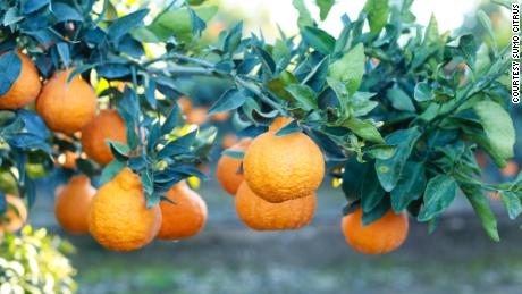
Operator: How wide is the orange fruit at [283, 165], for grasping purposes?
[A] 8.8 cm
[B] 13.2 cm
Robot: A
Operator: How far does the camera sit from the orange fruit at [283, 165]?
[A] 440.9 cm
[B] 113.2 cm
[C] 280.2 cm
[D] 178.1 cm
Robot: B
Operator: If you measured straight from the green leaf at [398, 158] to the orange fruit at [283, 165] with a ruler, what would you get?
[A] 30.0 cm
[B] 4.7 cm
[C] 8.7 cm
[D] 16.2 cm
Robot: D
